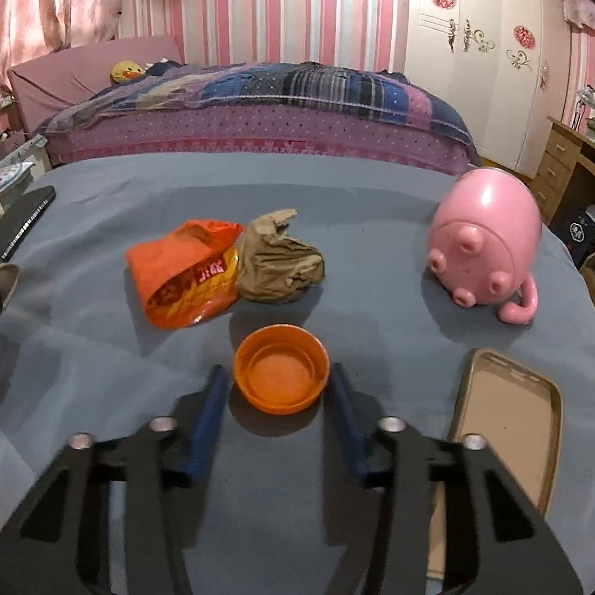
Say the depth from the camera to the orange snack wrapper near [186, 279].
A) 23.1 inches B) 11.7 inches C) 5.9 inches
C) 5.9 inches
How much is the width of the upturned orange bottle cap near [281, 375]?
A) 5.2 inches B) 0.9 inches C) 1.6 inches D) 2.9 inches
C) 1.6 inches
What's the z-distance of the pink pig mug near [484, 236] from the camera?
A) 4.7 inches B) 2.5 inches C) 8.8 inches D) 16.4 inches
A) 4.7 inches
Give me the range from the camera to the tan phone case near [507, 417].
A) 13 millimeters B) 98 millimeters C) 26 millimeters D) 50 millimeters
B) 98 millimeters
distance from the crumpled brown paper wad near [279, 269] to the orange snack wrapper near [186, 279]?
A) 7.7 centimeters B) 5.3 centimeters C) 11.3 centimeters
B) 5.3 centimeters
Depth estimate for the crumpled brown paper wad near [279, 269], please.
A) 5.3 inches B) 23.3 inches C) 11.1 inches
A) 5.3 inches
